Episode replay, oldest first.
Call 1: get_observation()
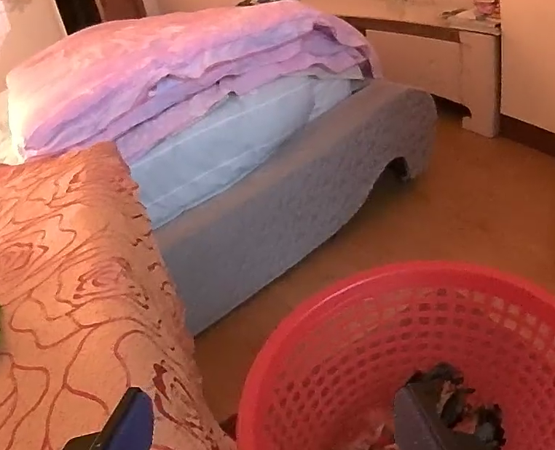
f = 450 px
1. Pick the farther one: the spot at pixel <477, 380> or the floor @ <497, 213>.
the floor @ <497, 213>
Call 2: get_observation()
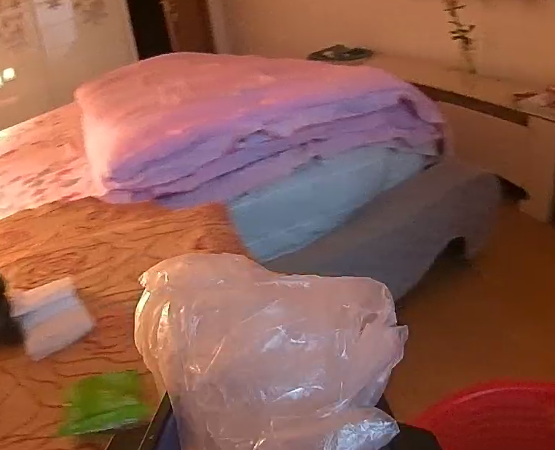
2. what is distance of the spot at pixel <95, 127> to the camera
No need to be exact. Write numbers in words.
one hundred thirteen centimetres
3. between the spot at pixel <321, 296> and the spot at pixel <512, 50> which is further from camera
the spot at pixel <512, 50>
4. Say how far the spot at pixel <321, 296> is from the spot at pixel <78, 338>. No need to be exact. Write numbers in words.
twenty-eight centimetres
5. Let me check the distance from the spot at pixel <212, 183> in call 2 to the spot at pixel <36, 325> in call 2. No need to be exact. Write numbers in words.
sixty-two centimetres
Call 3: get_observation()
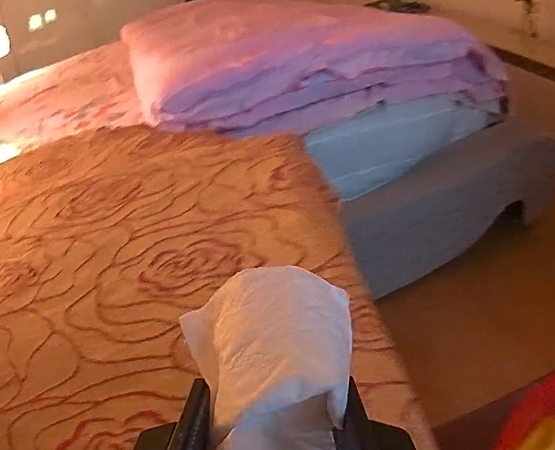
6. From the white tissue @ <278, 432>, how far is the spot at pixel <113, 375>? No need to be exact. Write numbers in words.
fifteen centimetres
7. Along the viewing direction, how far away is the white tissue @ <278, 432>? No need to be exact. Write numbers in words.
nine centimetres
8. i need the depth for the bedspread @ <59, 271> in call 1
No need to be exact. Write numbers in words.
twenty-seven centimetres
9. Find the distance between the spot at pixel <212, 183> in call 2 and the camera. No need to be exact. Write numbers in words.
ninety-two centimetres
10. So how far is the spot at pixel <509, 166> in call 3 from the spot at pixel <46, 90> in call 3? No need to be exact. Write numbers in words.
one hundred sixty-four centimetres
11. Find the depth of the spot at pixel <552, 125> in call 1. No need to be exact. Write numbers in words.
one hundred twenty-seven centimetres
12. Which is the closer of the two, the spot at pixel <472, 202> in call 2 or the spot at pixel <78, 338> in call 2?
the spot at pixel <78, 338> in call 2
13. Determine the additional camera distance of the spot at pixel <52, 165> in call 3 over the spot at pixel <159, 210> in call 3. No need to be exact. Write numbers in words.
seventeen centimetres
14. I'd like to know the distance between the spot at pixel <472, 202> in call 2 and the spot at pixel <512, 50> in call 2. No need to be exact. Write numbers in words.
one hundred eight centimetres
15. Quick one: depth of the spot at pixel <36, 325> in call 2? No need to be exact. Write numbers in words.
thirty-three centimetres
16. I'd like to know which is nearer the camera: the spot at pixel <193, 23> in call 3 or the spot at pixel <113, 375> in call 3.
the spot at pixel <113, 375> in call 3
